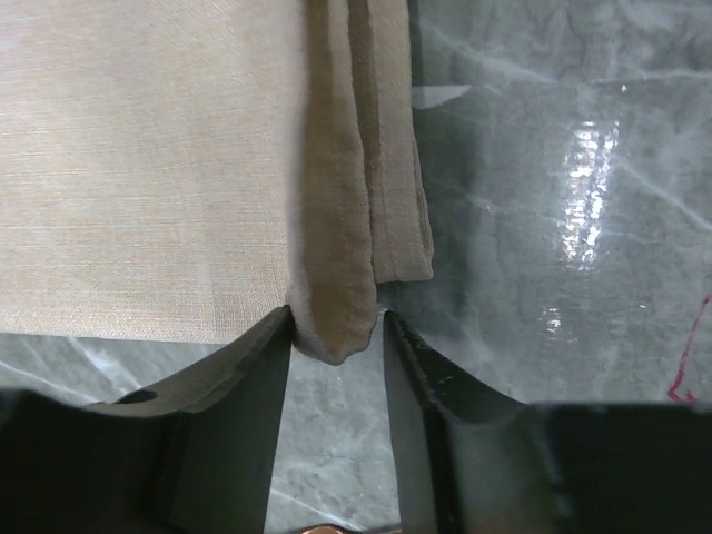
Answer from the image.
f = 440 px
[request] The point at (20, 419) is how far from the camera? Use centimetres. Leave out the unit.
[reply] 3.6
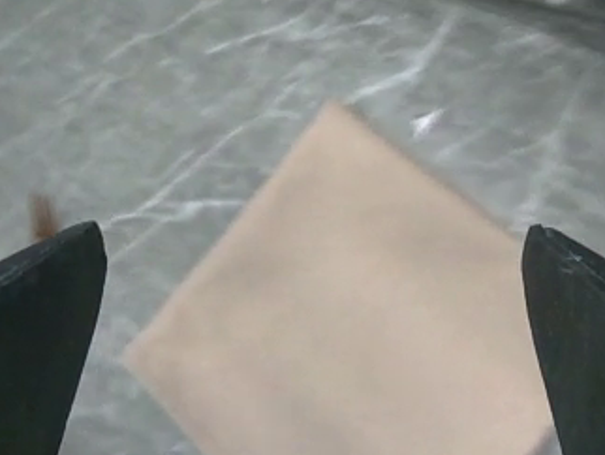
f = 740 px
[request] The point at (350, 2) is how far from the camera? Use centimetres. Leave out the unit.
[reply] 54.8
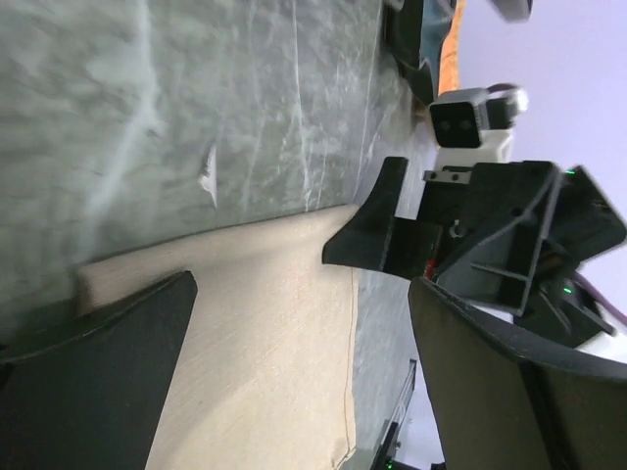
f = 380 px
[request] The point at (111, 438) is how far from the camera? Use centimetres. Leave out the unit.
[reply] 9.4
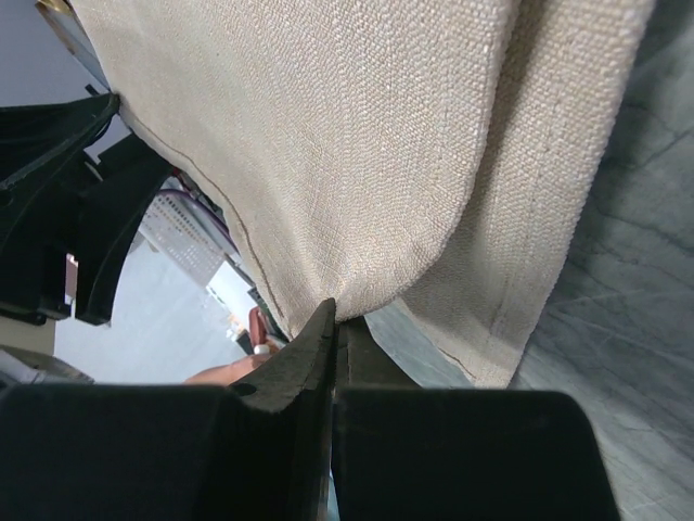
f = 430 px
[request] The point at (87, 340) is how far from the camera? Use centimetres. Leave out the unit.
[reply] 278.1
